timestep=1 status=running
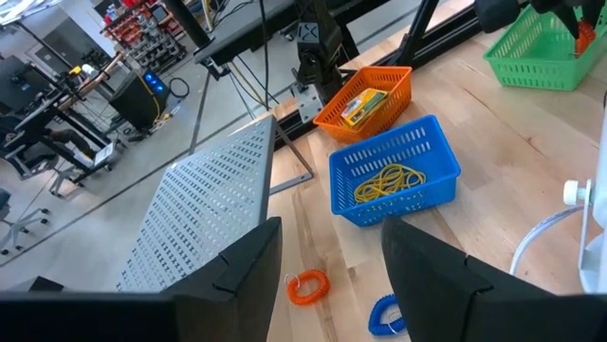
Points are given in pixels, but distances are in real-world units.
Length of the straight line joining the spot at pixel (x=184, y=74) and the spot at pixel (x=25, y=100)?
Roughly 216.5 centimeters
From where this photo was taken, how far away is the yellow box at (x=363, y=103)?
Roughly 51.5 centimeters
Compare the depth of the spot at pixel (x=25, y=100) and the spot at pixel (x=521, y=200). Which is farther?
The spot at pixel (x=25, y=100)
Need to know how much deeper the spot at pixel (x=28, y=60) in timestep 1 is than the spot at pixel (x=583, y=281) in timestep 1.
Roughly 367.2 centimeters
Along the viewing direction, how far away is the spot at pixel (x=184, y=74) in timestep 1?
Roughly 503.5 centimeters
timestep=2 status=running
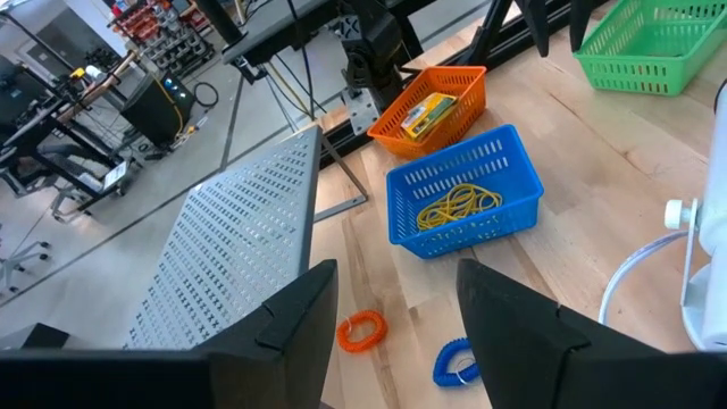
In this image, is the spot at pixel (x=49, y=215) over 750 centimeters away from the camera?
No
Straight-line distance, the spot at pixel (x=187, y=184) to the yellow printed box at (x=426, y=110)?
Roughly 314.8 centimeters
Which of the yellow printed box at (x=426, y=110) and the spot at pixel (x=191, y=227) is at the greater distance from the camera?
The yellow printed box at (x=426, y=110)
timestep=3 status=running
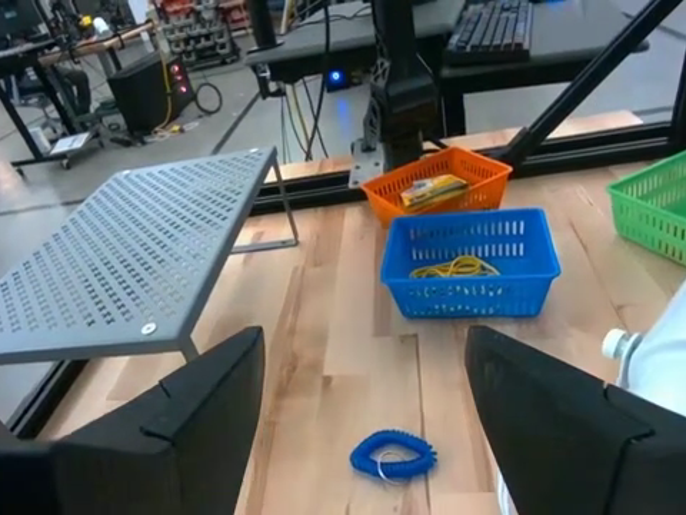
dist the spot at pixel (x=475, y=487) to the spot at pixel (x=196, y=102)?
Roughly 472.1 centimeters
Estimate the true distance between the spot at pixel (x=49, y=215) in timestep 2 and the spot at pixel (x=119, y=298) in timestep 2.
Roughly 293.0 centimeters
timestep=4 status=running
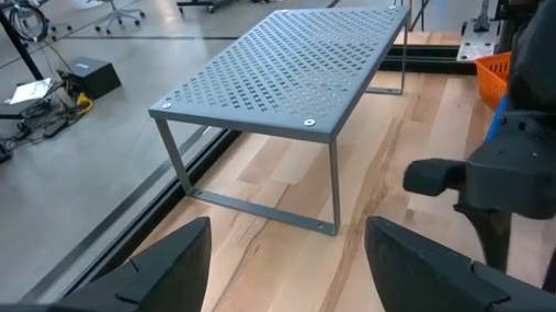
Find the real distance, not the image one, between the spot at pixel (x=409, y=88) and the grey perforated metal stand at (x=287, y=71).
Roughly 27.8 centimeters
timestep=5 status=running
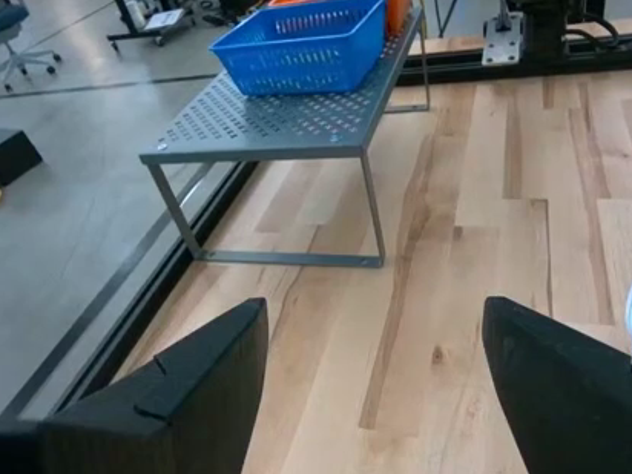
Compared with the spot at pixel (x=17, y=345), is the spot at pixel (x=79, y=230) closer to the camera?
No
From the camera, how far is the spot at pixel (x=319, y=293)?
Roughly 46.2 centimeters
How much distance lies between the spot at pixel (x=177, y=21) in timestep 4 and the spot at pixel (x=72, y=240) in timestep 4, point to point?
Roughly 314.0 centimeters
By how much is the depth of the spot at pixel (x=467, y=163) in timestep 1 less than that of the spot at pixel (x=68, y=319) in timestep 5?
148.1 centimeters
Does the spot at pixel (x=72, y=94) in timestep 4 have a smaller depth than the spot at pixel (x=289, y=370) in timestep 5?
No
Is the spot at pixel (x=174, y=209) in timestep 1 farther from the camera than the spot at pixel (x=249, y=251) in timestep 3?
No
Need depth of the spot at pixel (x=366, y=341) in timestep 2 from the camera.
Roughly 37.4 centimeters
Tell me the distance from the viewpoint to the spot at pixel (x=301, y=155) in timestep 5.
Roughly 40.6 centimeters
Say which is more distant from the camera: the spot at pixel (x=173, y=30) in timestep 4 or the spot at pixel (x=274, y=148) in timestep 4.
The spot at pixel (x=173, y=30) in timestep 4
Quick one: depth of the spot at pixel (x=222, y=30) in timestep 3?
Roughly 507.3 centimeters
